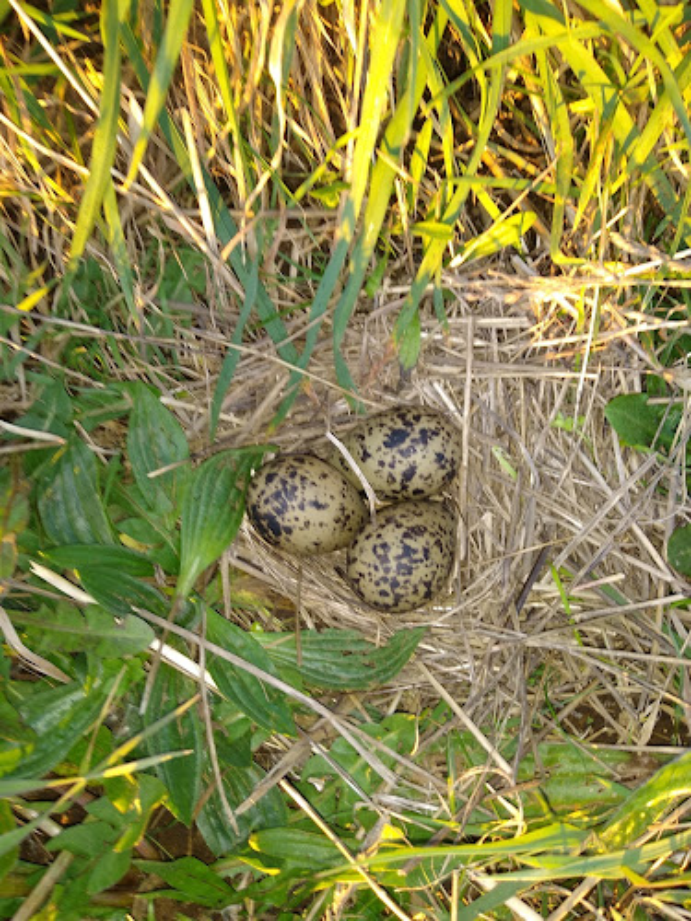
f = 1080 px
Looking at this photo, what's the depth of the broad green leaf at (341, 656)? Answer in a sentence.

The photo places the broad green leaf at (341, 656) at a depth of 42.0 cm.

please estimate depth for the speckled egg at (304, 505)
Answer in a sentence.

The speckled egg at (304, 505) has a depth from the camera of 39.7 cm.

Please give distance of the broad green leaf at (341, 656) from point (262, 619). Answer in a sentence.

A straight line from the broad green leaf at (341, 656) to point (262, 619) would be 3.5 cm long.

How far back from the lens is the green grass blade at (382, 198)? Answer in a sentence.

The camera is separated from the green grass blade at (382, 198) by 36.4 cm.

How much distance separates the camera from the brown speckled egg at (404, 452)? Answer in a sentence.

The brown speckled egg at (404, 452) sits 40.0 cm from the camera.

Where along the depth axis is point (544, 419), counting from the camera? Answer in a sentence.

The estimated depth of point (544, 419) from the camera is 40.9 cm.

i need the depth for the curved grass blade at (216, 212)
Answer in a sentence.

In camera coordinates, the curved grass blade at (216, 212) has a depth of 39.0 cm.

